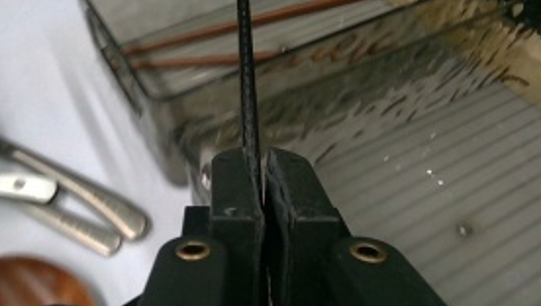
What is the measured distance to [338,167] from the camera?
0.878ft

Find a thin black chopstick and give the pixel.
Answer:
(244, 53)

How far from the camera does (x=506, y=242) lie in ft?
0.80

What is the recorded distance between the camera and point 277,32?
0.35 meters

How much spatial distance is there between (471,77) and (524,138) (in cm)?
5.0

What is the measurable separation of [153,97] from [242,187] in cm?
12.2

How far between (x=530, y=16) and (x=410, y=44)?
10.2cm

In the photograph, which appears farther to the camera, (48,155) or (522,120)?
(522,120)

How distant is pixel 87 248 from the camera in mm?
225

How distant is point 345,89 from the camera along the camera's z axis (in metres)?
0.22

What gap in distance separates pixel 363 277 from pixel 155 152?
0.643ft

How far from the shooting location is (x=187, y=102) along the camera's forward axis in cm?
19.9

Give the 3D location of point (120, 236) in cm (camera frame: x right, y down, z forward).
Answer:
(-8.3, 4.6, 22.8)

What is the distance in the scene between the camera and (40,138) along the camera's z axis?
0.27 metres

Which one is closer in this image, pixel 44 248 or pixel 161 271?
pixel 161 271

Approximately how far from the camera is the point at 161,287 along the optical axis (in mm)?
59

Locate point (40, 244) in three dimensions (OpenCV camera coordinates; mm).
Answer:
(-129, 51, 224)

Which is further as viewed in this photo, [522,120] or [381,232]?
[522,120]
